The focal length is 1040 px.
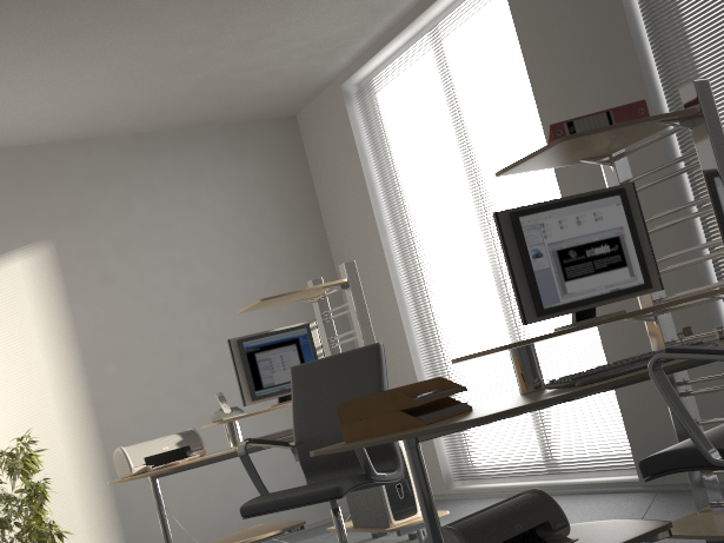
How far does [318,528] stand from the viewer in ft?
23.9

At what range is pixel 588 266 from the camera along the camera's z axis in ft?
11.0

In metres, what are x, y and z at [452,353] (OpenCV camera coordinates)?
(0.61, 0.55, 6.97)

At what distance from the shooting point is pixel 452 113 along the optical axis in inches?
248

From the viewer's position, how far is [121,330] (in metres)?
7.12

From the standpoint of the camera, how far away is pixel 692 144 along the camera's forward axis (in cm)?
463

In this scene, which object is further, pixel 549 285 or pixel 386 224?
pixel 386 224

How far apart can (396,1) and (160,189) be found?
2.31m

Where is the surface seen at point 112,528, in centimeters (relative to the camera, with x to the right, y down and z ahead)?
(-161, 166, 682)

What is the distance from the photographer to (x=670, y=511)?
14.8 ft

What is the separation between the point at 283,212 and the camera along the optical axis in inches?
307

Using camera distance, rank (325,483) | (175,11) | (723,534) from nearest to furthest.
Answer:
(723,534)
(325,483)
(175,11)

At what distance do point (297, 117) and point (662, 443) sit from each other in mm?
4089

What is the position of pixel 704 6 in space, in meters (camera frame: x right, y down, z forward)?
(1.47, -1.14, 4.43)

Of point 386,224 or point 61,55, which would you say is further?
point 386,224

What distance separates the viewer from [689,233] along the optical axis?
4646mm

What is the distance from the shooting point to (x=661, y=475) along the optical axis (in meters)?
2.44

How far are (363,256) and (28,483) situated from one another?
2674 mm

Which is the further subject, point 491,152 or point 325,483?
point 491,152

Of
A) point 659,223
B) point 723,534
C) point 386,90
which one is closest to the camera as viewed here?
point 723,534

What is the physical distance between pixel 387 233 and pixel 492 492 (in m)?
1.92

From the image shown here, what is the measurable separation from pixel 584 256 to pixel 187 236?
14.9 ft

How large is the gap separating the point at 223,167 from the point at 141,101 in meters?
1.01
